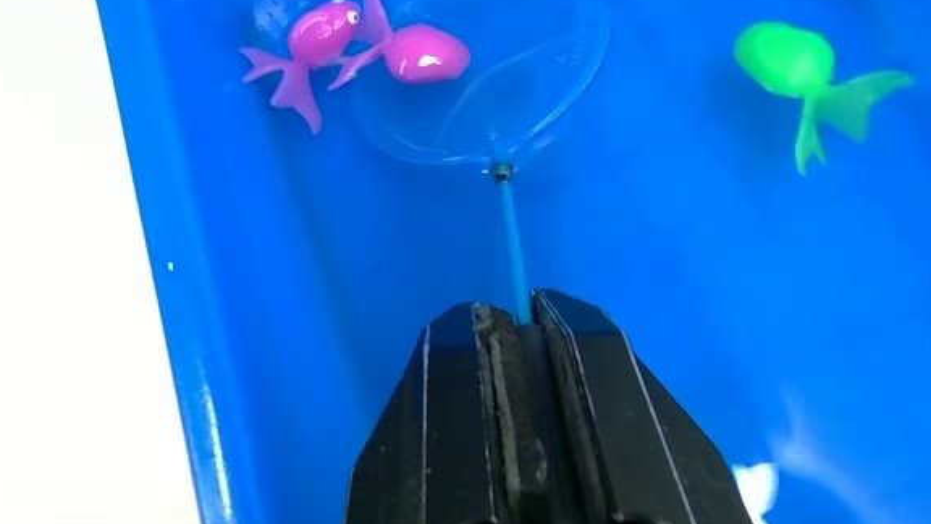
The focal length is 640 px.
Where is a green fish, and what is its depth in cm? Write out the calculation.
Position in the image: (789, 59)
Opposite edges: (801, 29), (864, 140)
Apparent span = sqrt((864 - 801)^2 + (140 - 29)^2) = 128 px
Physical span: about 3.1 cm
Distance = focal length * physical span / apparent span = 640 * 3.1 / 128 = 15.5 cm
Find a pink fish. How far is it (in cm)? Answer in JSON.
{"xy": [421, 54], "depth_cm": 16.3}
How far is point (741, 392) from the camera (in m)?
0.14
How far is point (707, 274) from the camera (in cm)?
14.9
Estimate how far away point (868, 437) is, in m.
0.13
